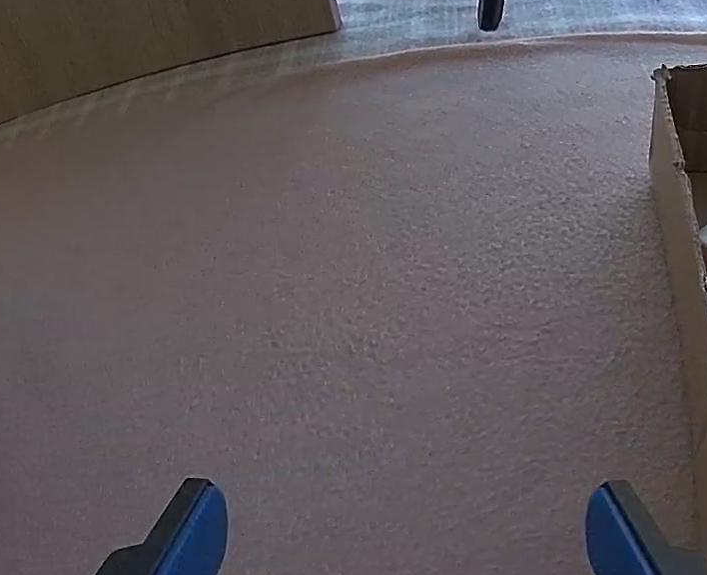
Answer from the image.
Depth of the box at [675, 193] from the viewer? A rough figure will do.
0.21 metres

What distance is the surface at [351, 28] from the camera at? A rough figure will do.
0.43 metres

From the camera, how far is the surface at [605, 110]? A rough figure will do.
0.31 metres

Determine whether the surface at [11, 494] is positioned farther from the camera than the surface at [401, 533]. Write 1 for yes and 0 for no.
1

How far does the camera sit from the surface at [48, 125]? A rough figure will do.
0.50 metres

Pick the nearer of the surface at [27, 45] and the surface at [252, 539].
the surface at [252, 539]

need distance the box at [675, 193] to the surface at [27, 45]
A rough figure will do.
0.53 metres

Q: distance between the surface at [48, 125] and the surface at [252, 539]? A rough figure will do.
0.43 metres

